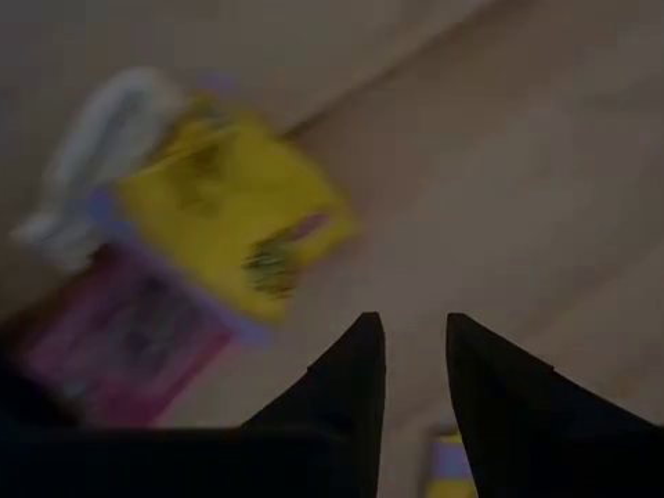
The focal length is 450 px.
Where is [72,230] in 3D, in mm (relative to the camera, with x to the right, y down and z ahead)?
(-89, -6, 163)

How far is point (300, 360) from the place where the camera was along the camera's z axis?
197 millimetres

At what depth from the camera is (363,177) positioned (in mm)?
181

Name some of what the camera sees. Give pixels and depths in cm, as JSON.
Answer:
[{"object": "pink wrapper", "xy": [139, 336], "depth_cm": 18.1}]

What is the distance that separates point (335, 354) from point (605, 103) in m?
0.178

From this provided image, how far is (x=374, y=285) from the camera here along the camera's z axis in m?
0.193

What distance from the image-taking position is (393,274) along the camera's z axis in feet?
0.631

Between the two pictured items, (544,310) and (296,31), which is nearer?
(296,31)

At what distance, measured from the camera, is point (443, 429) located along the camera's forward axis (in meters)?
0.214

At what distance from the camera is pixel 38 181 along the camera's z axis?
0.556ft

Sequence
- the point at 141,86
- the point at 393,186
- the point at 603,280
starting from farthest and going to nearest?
1. the point at 603,280
2. the point at 393,186
3. the point at 141,86

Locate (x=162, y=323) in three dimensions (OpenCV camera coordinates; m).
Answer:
(-0.065, 0.029, 0.181)

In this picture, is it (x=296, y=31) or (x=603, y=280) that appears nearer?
(x=296, y=31)

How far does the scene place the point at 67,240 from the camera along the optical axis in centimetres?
16.5

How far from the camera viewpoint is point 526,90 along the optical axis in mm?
179

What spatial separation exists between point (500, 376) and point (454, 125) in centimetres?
13.4

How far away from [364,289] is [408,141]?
0.064 meters

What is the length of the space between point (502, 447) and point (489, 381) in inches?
0.41
